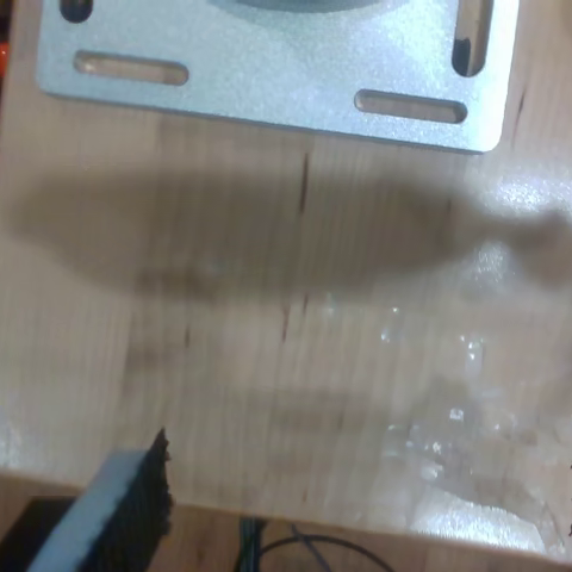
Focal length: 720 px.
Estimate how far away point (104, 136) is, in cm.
20.4
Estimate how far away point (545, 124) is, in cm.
20.9
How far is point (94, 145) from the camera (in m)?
0.20
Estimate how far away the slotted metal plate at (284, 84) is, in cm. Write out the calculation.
Real size ≈ 12.9 cm
Edge pixels: (37, 77), (508, 77)
Size in the image = 508 − 37 = 471 px
Depth = focal length × real size / size in the image = 720 × 12.9 / 471 = 19.7 cm
